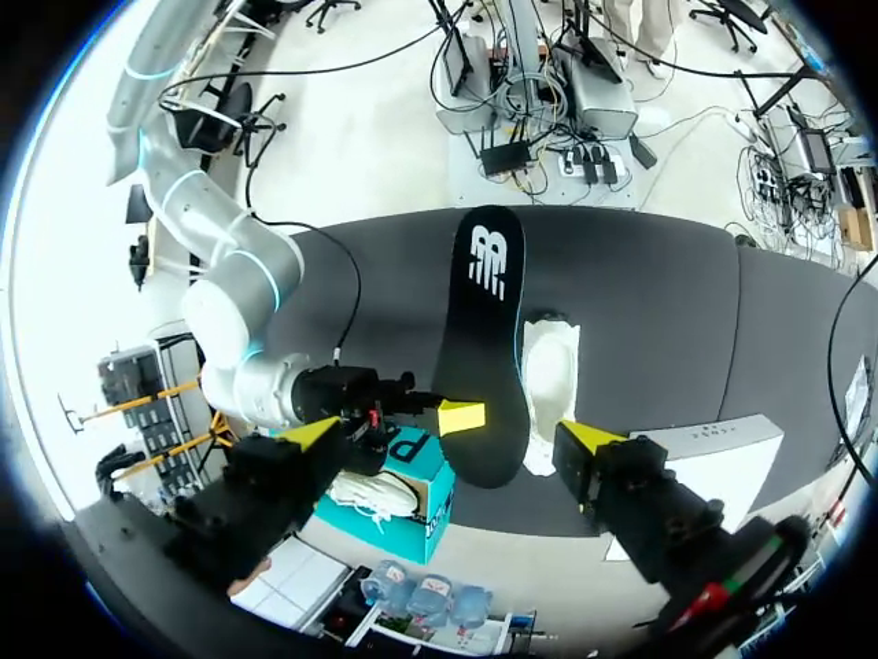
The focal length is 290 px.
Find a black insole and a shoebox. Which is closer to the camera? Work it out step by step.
Black insole: pixel (476, 370), depth ≈ 23.5 cm
Shoebox: pixel (416, 459), depth ≈ 45.6 cm
Depths: 23.5 < 45.6
Closer to the camera: black insole
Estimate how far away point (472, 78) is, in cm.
78.7
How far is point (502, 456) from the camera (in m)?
0.240
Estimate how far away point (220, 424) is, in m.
2.225
